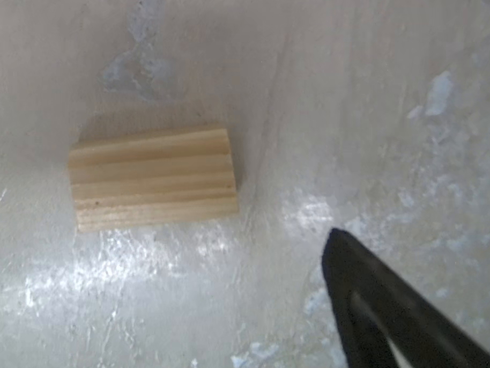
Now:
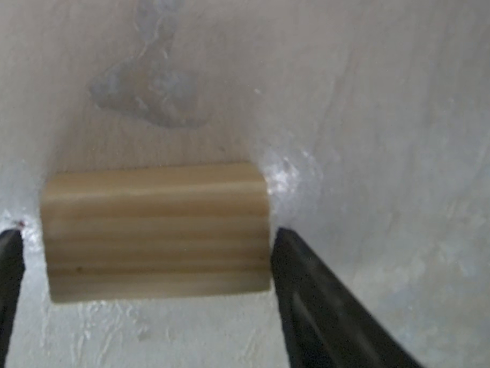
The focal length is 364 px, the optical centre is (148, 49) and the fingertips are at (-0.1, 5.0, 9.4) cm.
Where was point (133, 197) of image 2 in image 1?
[133, 146]
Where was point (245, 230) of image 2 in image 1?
[215, 166]
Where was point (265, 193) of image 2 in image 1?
[227, 138]
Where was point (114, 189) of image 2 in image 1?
[119, 142]
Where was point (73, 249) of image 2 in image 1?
[91, 188]
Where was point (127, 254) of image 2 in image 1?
[130, 187]
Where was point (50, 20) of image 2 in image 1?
[69, 30]
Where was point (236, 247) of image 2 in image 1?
[209, 179]
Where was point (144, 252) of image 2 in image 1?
[141, 185]
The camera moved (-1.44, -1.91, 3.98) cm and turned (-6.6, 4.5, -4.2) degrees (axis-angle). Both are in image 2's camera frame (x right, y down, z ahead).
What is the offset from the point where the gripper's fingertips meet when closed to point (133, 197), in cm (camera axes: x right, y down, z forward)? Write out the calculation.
Match in image 1: (133, 146)
Lens distortion: small
With the camera's turn undone = (133, 146) rotated by (6.6, -4.5, 4.2) degrees = (99, 100)
Parallax in y = 100 − 197 = -97 px
Pixels from centre = 100 − 49 = 51 px
Depth = (focal length × move down − pixels from centre × move ahead) / parallax = (364 × (-1.91) − 51 × 3.98) / (-97) = (-695.24 − 202.98) / (-97) = -898.22 / (-97) = 9.3 cm
Right of the camera ≈ -0.4 cm
Down from the camera ≈ 3.5 cm
From the fingertips = (right, down, depth) − fingertips = (-0.4, 3.5, 9.3) − (-0.1, 5.0, 9.4) = (-0.3, -1.5, -0.1) cm
If I closed now, would that point be between the fingertips? maybe
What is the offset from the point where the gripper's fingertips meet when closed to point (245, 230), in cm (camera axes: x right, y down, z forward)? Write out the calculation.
Match in image 1: (215, 166)
Lens distortion: small
With the camera's turn undone = (215, 166) rotated by (6.6, -4.5, 4.2) degrees = (177, 124)
Parallax in y = 124 − 230 = -106 px
Pixels from centre = 124 − 49 = 75 px
Depth = (focal length × move down − pixels from centre × move ahead) / parallax = (364 × (-1.91) − 75 × 3.98) / (-106) = (-695.24 − 298.5) / (-106) = -993.74 / (-106) = 9.4 cm
Right of the camera ≈ 2.5 cm
Down from the camera ≈ 4.4 cm
From the fingertips = (right, down, depth) − fingertips = (2.5, 4.4, 9.4) − (-0.1, 5.0, 9.4) = (2.6, -0.6, 0.0) cm
If I closed now, would that point be between the fingertips? maybe
